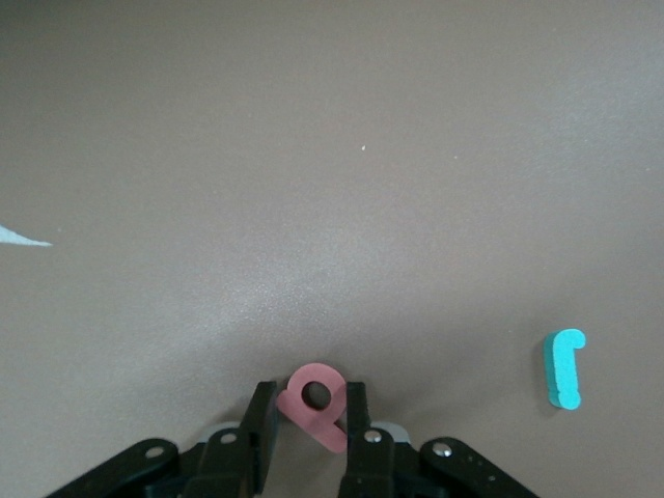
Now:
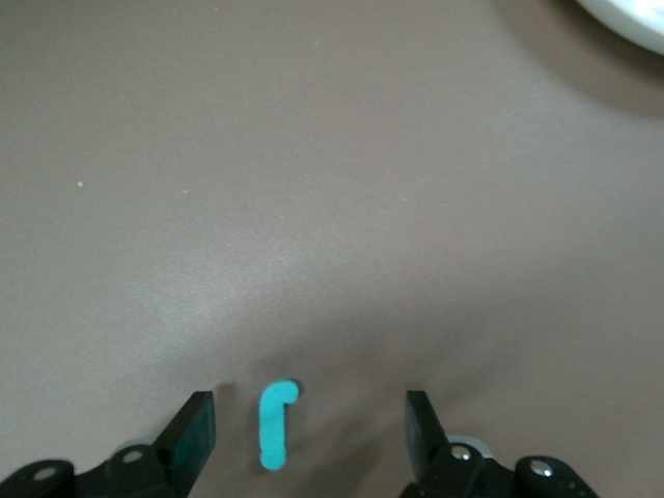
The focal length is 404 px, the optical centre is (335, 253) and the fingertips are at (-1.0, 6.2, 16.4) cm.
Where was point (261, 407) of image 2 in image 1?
[554, 352]
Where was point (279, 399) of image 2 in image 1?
[569, 345]
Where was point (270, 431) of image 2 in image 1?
[564, 373]
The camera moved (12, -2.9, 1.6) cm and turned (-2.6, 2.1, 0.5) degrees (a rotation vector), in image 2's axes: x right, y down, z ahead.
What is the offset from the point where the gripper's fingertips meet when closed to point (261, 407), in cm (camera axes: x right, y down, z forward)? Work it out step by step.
Same point in image 1: (554, 352)
Lens distortion: small
Corrected for the turn = (554, 352) rotated by (2.6, -2.1, -0.5) degrees = (534, 329)
Shift in x = 534 - 261 = 273 px
Pixels from centre = 534 - 335 = 199 px
Depth = (focal length × move right - pixels from centre × move ahead) / shift = (404 × 12 - 199 × 1.6) / 273 = (4848 - 318.4) / 273 = 4529.6 / 273 = 16.6 cm
Right of the camera = (x - centre x) × depth / focal length = (261 - 335) × 16.6 / 404 = -3.0 cm
Down from the camera = (y - centre y) × depth / focal length = (407 - 253) × 16.6 / 404 = 6.3 cm
Offset = (right, down, depth) - fingertips = (-3.0, 6.3, 16.6) - (-1.0, 6.2, 16.4) = (-2.0, 0.1, 0.2) cm
Is that point where the fingertips would close? maybe
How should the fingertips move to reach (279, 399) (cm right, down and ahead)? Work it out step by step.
Same point in image 1: (569, 345)
Lens distortion: small
Corrected for the turn = (569, 345) rotated by (2.6, -2.1, -0.5) degrees = (548, 322)
Shift in x = 548 - 279 = 269 px
Pixels from centre = 548 - 335 = 213 px
Depth = (focal length × move right - pixels from centre × move ahead) / shift = (404 × 12 - 213 × 1.6) / 269 = (4848 - 340.8) / 269 = 4507.2 / 269 = 16.8 cm
Right of the camera = (x - centre x) × depth / focal length = (279 - 335) × 16.8 / 404 = -2.3 cm
Down from the camera = (y - centre y) × depth / focal length = (399 - 253) × 16.8 / 404 = 6.1 cm
Offset = (right, down, depth) - fingertips = (-2.3, 6.1, 16.8) - (-1.0, 6.2, 16.4) = (-1.3, -0.1, 0.4) cm
Is that point where the fingertips would close? yes
